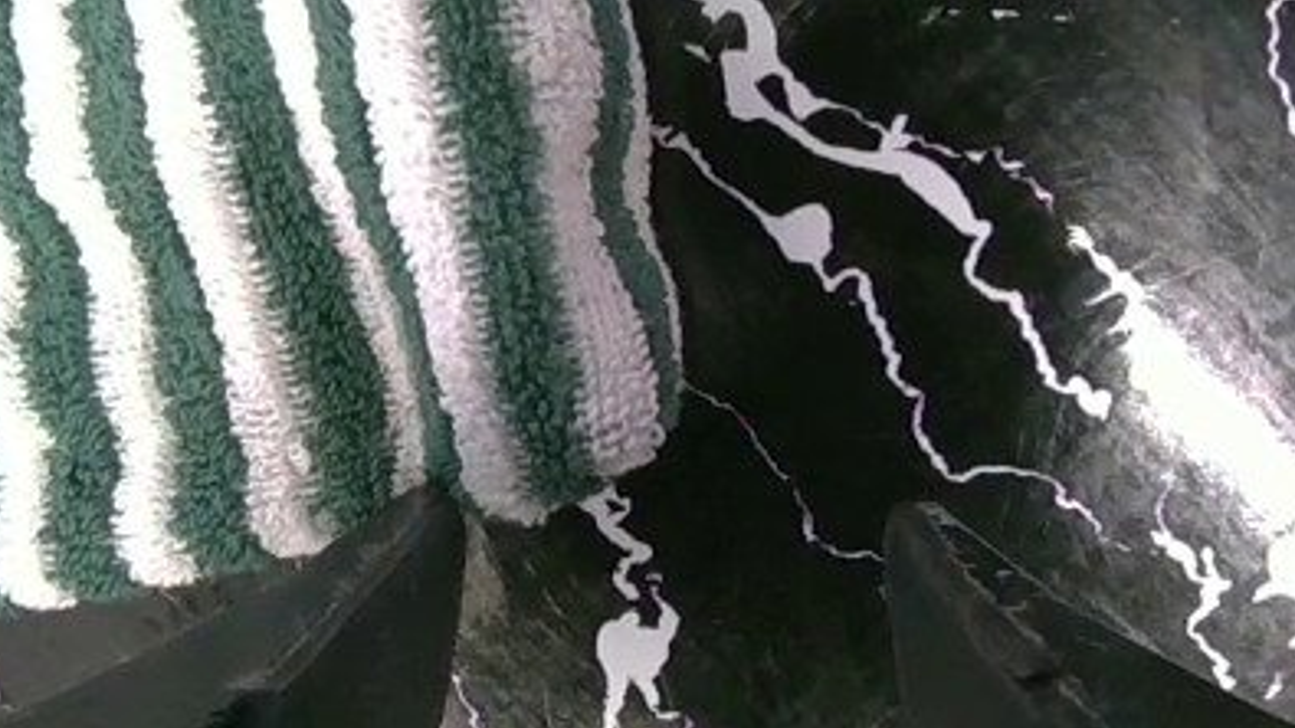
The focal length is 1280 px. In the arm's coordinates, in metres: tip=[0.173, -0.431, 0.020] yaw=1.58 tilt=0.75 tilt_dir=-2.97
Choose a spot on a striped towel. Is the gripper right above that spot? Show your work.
Striped towel: pixel (142, 126)
Spot straight below the gripper: (685, 523)
Gap right in the picture ~ -0.057 m
Gap up in the picture ~ 0.047 m
Picture right, in the arm's axes = (cos(yaw), sin(yaw)) = (cos(1.58), sin(1.58)) = (-0.009, 1.000)
Picture up, in the arm's axes = (-sin(yaw), cos(yaw)) = (-1.000, -0.009)
Move = gap right * picture right + gap up * picture up = -0.057 * (-0.009, 1.000) + 0.047 * (-1.000, -0.009) = (-0.046, -0.057) m
Target = tip + move = (0.173, -0.431) + (-0.046, -0.057) = (0.127, -0.488) m
Distance to move = sqrt((-0.046)**2 + (-0.057)**2) = 0.073 m
Lined up (within 0.02 m)? 0.073 >= 0.02, so no
